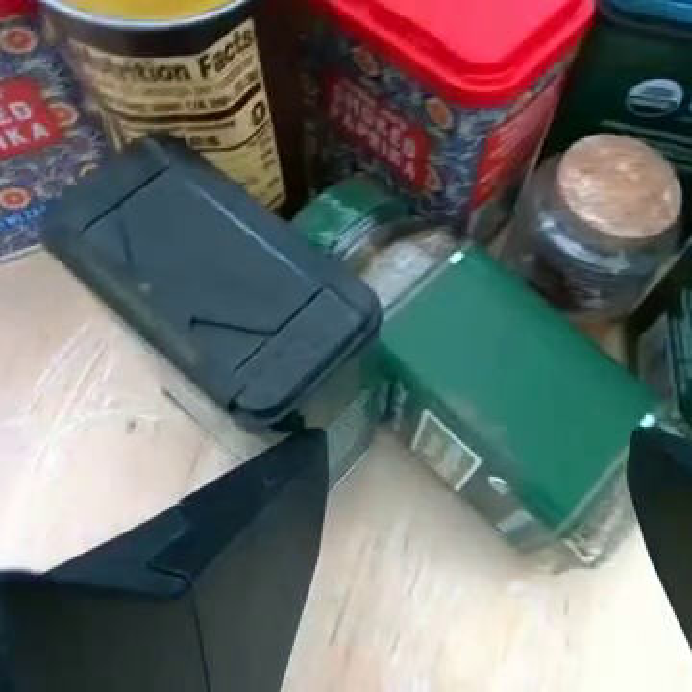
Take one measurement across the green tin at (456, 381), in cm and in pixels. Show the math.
Physical size ≈ 4.9 cm
Edge pixels: (402, 441), (535, 296)
Apparent size = √((535 - 402)² + (441 - 296)²) = 197 px
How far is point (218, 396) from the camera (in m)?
0.094
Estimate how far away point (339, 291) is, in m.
0.098
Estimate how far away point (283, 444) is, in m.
0.095
